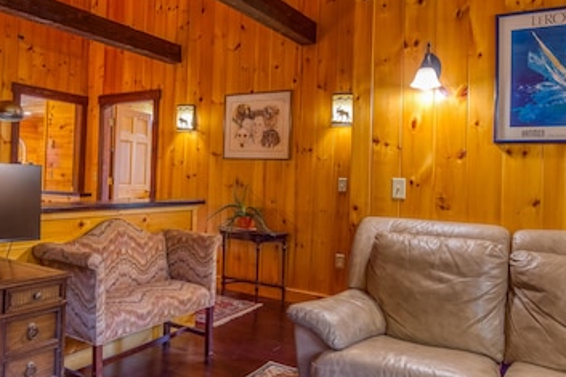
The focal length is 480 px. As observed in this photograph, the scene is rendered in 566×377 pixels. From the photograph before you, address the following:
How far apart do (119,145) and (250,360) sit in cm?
410

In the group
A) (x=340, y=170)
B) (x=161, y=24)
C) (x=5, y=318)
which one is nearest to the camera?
(x=5, y=318)

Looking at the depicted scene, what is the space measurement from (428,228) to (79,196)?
501 cm

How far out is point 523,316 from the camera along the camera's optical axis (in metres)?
2.33

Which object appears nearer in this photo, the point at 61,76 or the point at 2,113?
the point at 2,113

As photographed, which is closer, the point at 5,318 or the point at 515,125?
the point at 5,318

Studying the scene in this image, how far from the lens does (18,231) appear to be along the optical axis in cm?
222

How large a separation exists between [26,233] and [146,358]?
131 centimetres

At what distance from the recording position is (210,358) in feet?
10.5

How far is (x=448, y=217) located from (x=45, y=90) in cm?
508

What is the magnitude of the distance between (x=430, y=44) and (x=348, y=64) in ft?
5.90

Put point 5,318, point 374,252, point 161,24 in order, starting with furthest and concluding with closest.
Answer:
point 161,24 → point 374,252 → point 5,318

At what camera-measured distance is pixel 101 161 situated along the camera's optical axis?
20.6 feet

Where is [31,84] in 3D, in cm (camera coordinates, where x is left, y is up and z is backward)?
(311, 128, -559)

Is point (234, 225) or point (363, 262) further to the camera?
point (234, 225)

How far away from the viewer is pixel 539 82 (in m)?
2.70

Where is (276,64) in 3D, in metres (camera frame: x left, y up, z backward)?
(0.09, 1.30, -5.02)

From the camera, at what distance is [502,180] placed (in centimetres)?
279

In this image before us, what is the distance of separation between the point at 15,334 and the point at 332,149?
11.1 ft

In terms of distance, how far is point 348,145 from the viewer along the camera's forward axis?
466 centimetres

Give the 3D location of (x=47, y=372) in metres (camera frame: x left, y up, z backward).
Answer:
(1.06, -0.82, -2.09)

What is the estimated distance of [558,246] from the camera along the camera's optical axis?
2.46 metres

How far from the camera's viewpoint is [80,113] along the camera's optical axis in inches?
248
